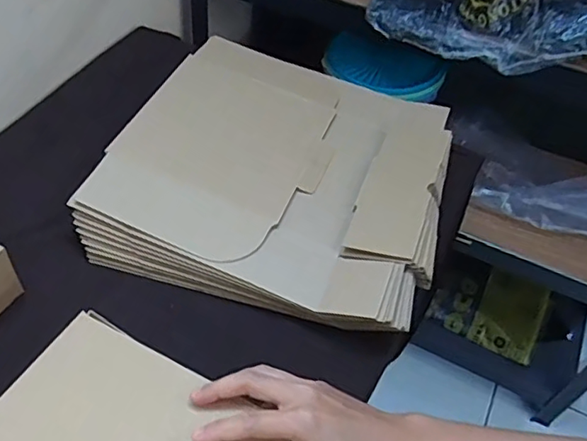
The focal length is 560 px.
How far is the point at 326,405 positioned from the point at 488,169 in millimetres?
845

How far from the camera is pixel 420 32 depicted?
75.5 cm

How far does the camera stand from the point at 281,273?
551 millimetres

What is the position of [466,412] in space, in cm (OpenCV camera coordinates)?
(39.8, 44.6, 138.3)

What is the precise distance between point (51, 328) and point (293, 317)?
0.237 metres

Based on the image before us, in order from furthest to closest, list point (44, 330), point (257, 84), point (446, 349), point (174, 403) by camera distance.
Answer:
point (446, 349) > point (257, 84) > point (44, 330) > point (174, 403)

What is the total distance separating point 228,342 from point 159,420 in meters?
0.150

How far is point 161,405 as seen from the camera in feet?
1.319

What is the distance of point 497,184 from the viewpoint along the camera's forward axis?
112.4 cm

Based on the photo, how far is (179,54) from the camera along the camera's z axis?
94.2cm

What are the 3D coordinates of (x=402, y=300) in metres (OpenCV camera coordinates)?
(0.100, 0.075, 0.549)

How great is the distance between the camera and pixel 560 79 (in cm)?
78.4

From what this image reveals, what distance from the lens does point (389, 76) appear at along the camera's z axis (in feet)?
3.205

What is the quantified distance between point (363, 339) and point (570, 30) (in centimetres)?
46.3

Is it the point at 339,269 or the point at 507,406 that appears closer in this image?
the point at 339,269

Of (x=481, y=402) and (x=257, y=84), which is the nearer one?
(x=257, y=84)

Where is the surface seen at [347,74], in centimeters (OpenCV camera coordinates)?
(9.1, -25.8, 100.3)

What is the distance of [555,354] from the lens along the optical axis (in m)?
1.331

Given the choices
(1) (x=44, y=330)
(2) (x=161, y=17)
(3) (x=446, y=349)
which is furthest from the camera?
(3) (x=446, y=349)

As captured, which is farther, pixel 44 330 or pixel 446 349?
pixel 446 349

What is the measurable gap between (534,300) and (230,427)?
4.064 feet

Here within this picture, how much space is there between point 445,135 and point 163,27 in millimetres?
503

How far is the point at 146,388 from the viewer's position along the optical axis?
41.0 centimetres
